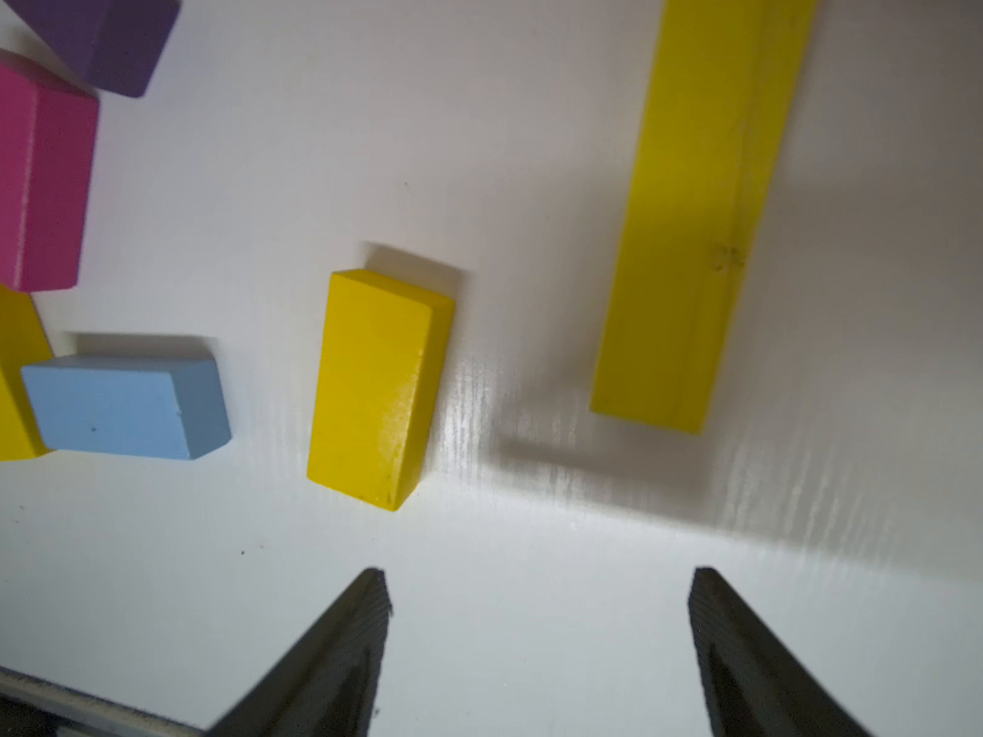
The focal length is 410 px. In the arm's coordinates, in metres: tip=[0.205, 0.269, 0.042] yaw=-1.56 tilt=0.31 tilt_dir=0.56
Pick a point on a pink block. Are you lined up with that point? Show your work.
Pink block: pixel (45, 170)
Going straight down, the gripper lands at: (549, 512)
Gap right in the image ≈ -0.146 m
Gap up in the image ≈ 0.096 m
Image right, in the arm's axes = (cos(yaw), sin(yaw)) = (cos(-1.56), sin(-1.56)) = (0.011, -1.000)
Image up, in the arm's axes = (-sin(yaw), cos(yaw)) = (1.000, 0.011)
Move = gap right * image right + gap up * image up = -0.146 * (0.011, -1.000) + 0.096 * (1.000, 0.011) = (0.094, 0.147) m
New position = tip + move = (0.205, 0.269) + (0.094, 0.147) = (0.299, 0.416) m
Length of the move = sqrt(0.094^2 + 0.147^2) = 0.174 m
Lined up (within 0.02 m)? 0.174 >= 0.02, so no
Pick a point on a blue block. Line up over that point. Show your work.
Blue block: pixel (107, 403)
Going straight down, the gripper lands at: (549, 512)
Gap right in the image ≈ -0.139 m
Gap up in the image ≈ 0.030 m
Image right, in the arm's axes = (cos(yaw), sin(yaw)) = (cos(-1.56), sin(-1.56)) = (0.011, -1.000)
Image up, in the arm's axes = (-sin(yaw), cos(yaw)) = (1.000, 0.011)
Move = gap right * image right + gap up * image up = -0.139 * (0.011, -1.000) + 0.030 * (1.000, 0.011) = (0.028, 0.139) m
New position = tip + move = (0.205, 0.269) + (0.028, 0.139) = (0.233, 0.408) m
Length of the move = sqrt(0.028^2 + 0.139^2) = 0.142 m
Lined up already (within 0.02 m)? 0.142 >= 0.02, so no
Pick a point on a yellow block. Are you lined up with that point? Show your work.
Yellow block: pixel (730, 52)
Going straight down, the gripper lands at: (549, 512)
Gap right in the image ≈ 0.038 m
Gap up in the image ≈ 0.112 m
Image right, in the arm's axes = (cos(yaw), sin(yaw)) = (cos(-1.56), sin(-1.56)) = (0.011, -1.000)
Image up, in the arm's axes = (-sin(yaw), cos(yaw)) = (1.000, 0.011)
Move = gap right * image right + gap up * image up = 0.038 * (0.011, -1.000) + 0.112 * (1.000, 0.011) = (0.112, -0.037) m
New position = tip + move = (0.205, 0.269) + (0.112, -0.037) = (0.317, 0.232) m
Length of the move = sqrt(0.112^2 + (-0.037)^2) = 0.118 m
Lined up (within 0.02 m)? 0.118 >= 0.02, so no
